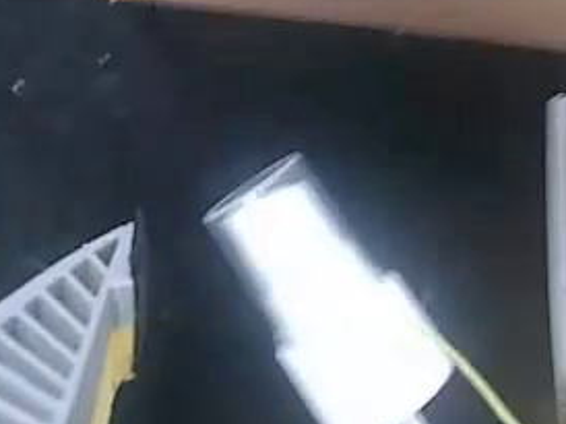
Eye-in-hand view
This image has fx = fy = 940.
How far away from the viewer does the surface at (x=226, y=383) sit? 16.1cm
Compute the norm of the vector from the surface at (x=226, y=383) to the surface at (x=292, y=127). 4.5cm
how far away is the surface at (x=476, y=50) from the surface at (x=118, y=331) 9.2cm
